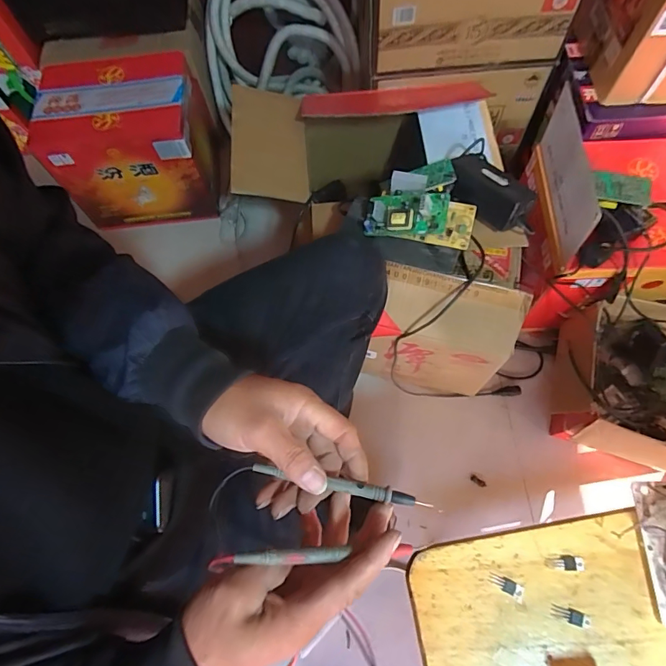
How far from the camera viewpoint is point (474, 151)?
0.810 metres

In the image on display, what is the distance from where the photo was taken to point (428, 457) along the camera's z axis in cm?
95.0

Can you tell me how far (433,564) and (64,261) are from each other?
39.6 cm

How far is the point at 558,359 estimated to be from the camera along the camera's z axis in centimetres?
98.1

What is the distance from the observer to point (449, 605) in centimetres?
36.0

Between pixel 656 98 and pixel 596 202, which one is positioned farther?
pixel 656 98

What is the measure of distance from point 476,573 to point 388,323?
429 mm

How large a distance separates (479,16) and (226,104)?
65.5cm

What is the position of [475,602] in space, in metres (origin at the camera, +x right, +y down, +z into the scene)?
(0.117, 0.221, 0.359)

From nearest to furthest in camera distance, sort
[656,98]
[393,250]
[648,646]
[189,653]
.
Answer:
[189,653] < [648,646] < [393,250] < [656,98]

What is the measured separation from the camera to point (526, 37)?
0.870 m

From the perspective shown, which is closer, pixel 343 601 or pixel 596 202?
pixel 343 601

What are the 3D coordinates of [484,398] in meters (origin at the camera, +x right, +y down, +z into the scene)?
(0.329, 0.142, 0.963)

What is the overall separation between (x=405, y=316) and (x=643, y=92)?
62.5 cm

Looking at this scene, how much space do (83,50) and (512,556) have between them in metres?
1.295

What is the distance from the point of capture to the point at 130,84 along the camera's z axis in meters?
0.970

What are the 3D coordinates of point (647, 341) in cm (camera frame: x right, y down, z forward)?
(62.5, 1.6, 87.7)

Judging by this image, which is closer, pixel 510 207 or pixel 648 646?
pixel 648 646

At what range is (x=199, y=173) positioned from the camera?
3.427 ft

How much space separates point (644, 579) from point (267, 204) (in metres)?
1.060

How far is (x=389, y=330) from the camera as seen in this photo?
742 millimetres

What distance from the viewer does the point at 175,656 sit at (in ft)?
0.928

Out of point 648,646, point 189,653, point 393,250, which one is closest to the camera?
point 189,653
